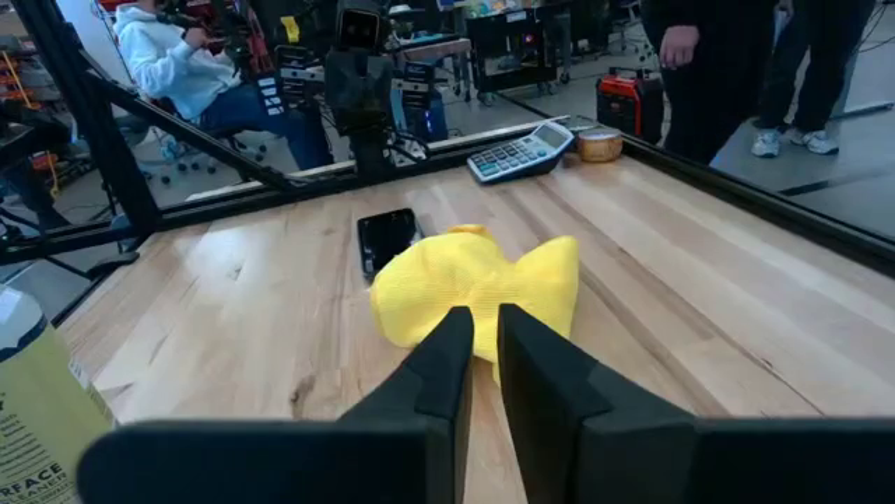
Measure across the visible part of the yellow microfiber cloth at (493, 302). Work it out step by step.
Actual size ~ 14.4 cm
Opposite edges: (372, 287), (572, 312)
Apparent size = sqrt((572 - 372)**2 + (312 - 287)**2) = 202 px
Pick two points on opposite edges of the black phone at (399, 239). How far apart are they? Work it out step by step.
Actual size ~ 7.2 cm
Opposite edges: (360, 250), (422, 234)
Apparent size = sqrt((422 - 360)**2 + (250 - 234)**2) = 64 px
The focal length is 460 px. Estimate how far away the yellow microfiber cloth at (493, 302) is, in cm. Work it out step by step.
Distance = focal length * actual size / apparent size = 460 * 14.4 / 202 = 32.8 cm
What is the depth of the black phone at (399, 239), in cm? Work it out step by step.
Distance = focal length * actual size / apparent size = 460 * 7.2 / 64 = 51.8 cm
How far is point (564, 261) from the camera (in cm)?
33.2
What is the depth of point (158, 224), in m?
0.678
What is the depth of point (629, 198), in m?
0.516
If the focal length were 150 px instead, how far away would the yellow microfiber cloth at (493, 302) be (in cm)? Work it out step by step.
Distance = focal length * actual size / apparent size = 150 * 14.4 / 202 = 10.7 cm
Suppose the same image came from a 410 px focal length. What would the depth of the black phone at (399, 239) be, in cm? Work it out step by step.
Distance = focal length * actual size / apparent size = 410 * 7.2 / 64 = 46.1 cm
